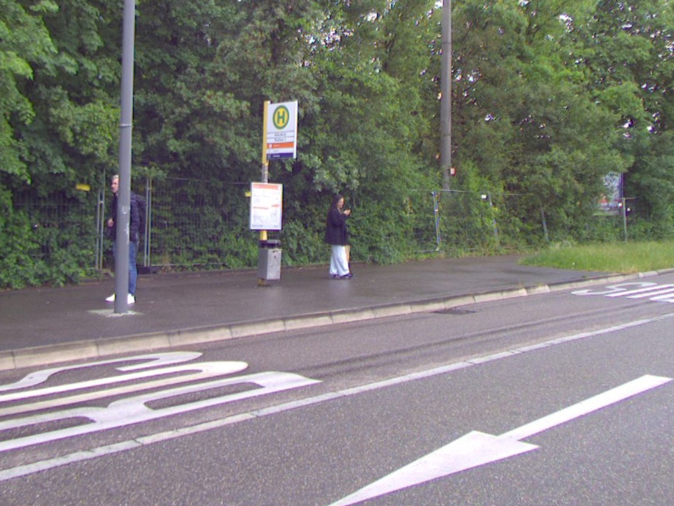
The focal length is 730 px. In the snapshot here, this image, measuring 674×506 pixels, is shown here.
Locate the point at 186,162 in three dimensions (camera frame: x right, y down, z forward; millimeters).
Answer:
(-3099, -1787, 14648)

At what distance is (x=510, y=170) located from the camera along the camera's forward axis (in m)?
28.6

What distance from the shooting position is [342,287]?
13.6 m

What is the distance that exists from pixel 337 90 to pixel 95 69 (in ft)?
19.4

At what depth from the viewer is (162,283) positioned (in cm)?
1335

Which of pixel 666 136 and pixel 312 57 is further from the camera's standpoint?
pixel 666 136

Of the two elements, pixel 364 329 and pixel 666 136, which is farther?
pixel 666 136

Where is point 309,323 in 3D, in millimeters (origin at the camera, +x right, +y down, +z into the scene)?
(-410, 963, 10550)

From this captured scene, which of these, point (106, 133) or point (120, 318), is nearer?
point (120, 318)

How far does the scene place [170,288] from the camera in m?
12.6

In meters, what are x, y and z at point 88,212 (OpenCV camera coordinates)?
(-4.91, -0.75, 13.88)

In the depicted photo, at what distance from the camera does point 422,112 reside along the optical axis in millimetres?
23168

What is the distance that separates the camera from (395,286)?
13.9 meters

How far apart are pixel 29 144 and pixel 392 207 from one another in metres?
10.9

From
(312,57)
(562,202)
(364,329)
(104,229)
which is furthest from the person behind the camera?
(562,202)

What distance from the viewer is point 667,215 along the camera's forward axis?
36.0 meters

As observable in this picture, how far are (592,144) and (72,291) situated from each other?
75.8ft

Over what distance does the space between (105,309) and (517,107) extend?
68.9 ft

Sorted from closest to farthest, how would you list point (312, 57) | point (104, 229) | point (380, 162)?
point (104, 229) → point (312, 57) → point (380, 162)

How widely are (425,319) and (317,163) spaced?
6.82m

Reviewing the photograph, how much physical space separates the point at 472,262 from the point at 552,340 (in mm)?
10602

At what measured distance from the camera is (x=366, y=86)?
17.9m

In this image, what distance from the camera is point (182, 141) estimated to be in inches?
572
